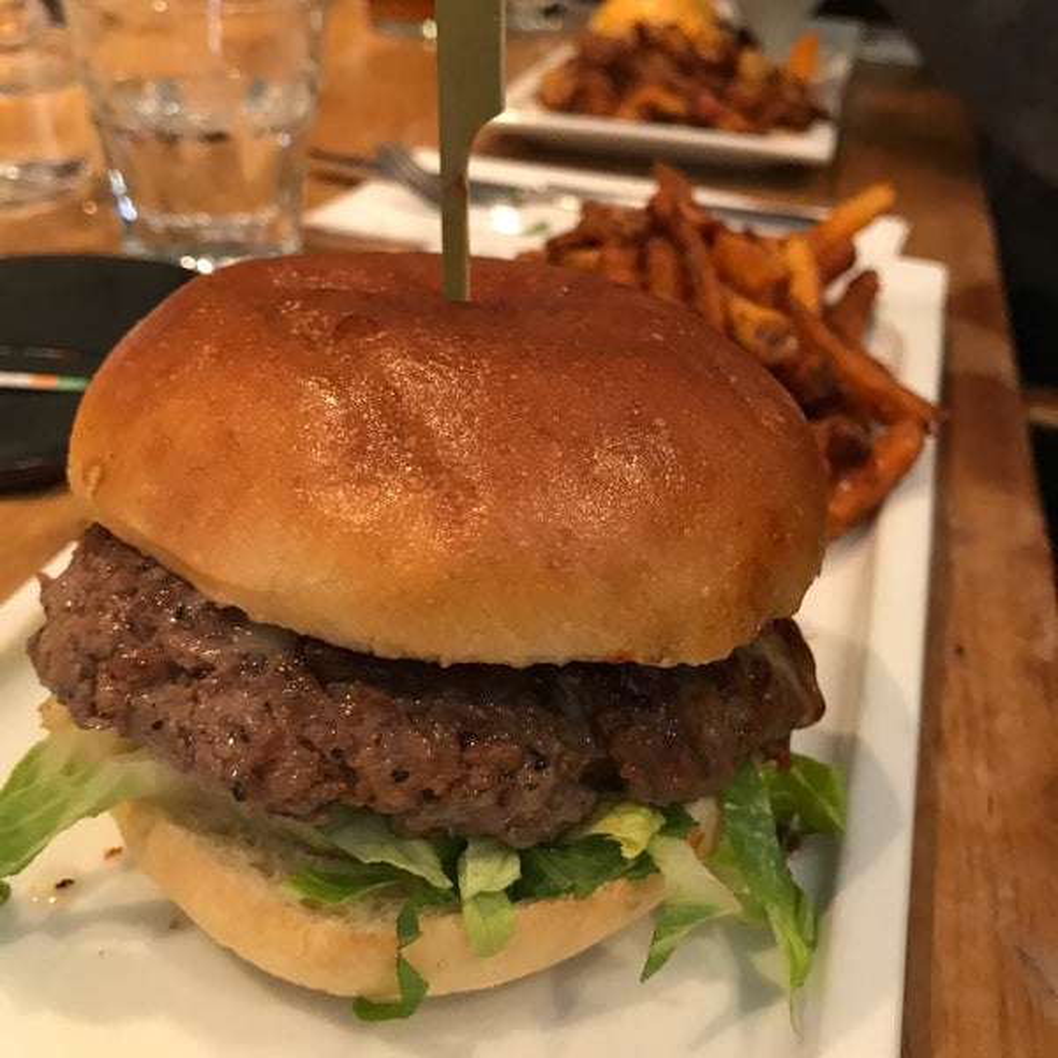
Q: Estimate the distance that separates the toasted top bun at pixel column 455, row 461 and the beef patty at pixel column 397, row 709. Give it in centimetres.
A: ~4.0cm
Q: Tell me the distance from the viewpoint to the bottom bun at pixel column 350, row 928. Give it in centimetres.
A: Around 30.0cm.
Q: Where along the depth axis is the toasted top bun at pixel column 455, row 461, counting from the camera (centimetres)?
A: 29.3cm from the camera.
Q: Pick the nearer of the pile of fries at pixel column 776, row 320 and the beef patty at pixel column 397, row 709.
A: The beef patty is closest.
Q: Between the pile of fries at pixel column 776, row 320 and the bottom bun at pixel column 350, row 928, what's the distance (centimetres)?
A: Approximately 19.7cm.
